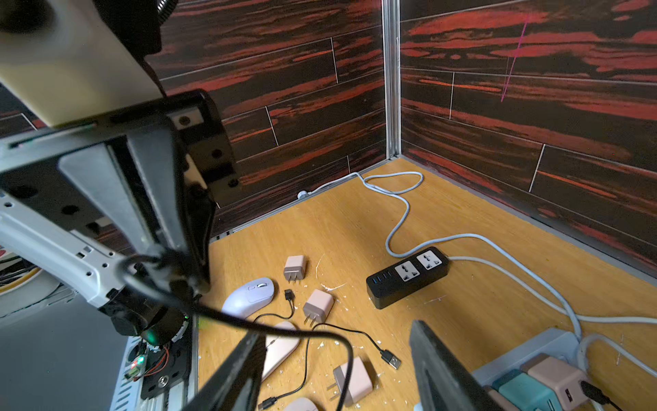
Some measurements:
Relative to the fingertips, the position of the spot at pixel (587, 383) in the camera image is lower.
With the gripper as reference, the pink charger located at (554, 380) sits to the right.
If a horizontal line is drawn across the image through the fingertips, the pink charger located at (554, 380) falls below it.
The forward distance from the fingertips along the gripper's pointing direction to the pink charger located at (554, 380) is 7.8cm.
